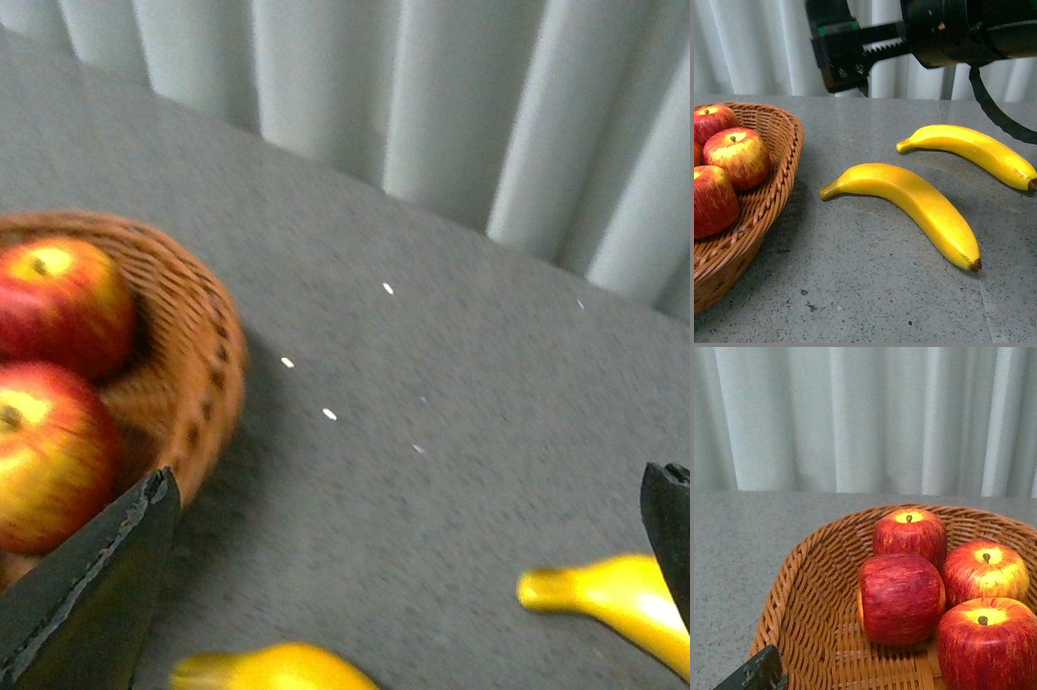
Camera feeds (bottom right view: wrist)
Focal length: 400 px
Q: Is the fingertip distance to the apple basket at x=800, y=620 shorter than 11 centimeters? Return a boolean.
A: False
